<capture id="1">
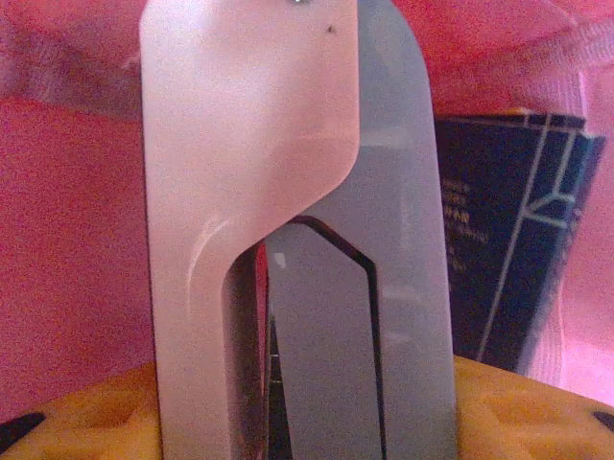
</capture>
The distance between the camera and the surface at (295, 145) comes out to six centimetres.
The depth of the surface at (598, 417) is six centimetres.
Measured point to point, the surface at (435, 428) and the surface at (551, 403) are two centimetres apart.
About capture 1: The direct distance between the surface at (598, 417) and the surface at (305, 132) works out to seven centimetres.
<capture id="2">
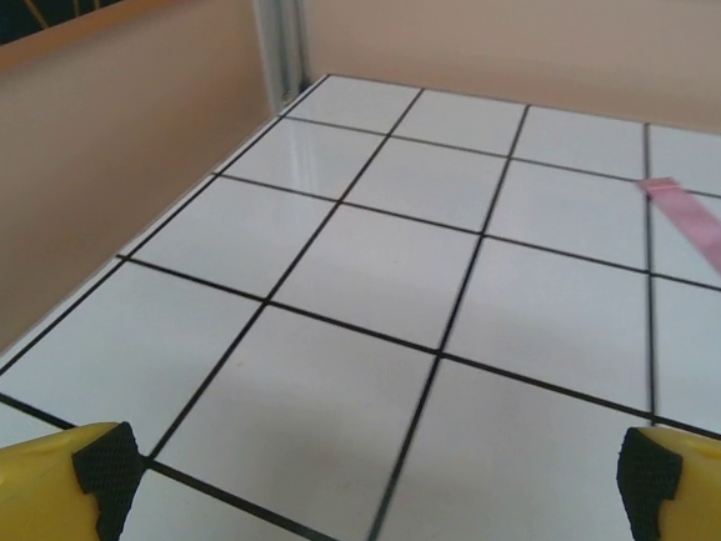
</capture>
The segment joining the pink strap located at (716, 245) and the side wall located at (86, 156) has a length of forty centimetres.
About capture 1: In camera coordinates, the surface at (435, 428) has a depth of six centimetres.
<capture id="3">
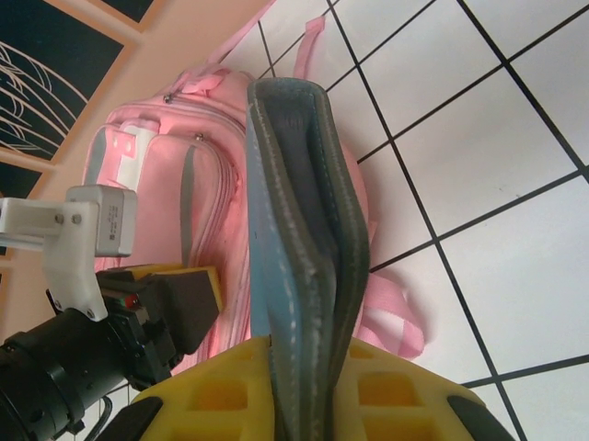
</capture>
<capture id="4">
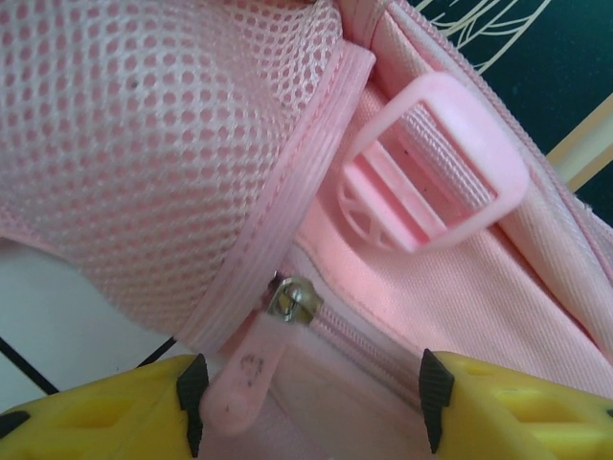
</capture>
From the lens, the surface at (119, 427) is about six centimetres away.
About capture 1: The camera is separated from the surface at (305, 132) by six centimetres.
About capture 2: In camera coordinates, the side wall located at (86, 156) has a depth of thirty-two centimetres.
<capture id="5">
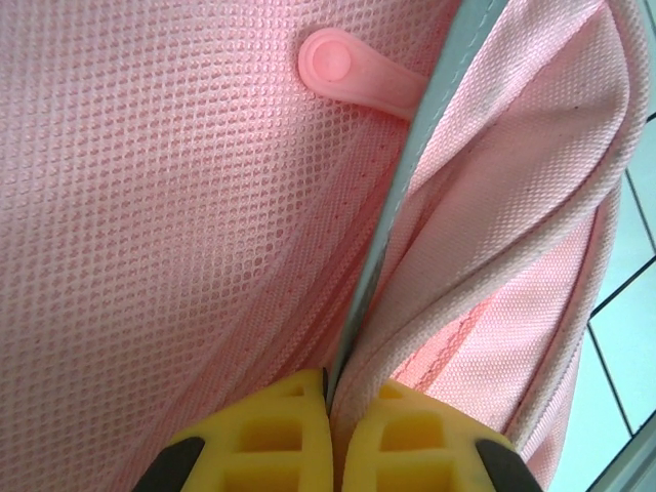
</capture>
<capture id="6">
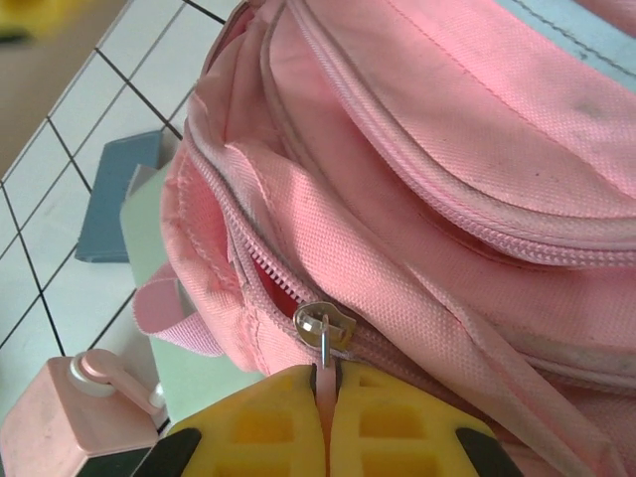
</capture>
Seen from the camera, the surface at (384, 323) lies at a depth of ten centimetres.
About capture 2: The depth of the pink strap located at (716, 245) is thirty centimetres.
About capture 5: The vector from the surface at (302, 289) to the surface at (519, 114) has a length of seven centimetres.
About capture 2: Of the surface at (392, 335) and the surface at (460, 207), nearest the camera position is the surface at (392, 335).
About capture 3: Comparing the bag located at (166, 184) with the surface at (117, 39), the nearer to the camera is the bag located at (166, 184).
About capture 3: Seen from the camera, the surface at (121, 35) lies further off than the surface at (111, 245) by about thirty centimetres.
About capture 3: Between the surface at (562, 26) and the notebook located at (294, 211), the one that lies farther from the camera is the surface at (562, 26).
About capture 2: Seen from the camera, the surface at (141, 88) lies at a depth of thirty-five centimetres.
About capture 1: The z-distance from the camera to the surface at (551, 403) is six centimetres.
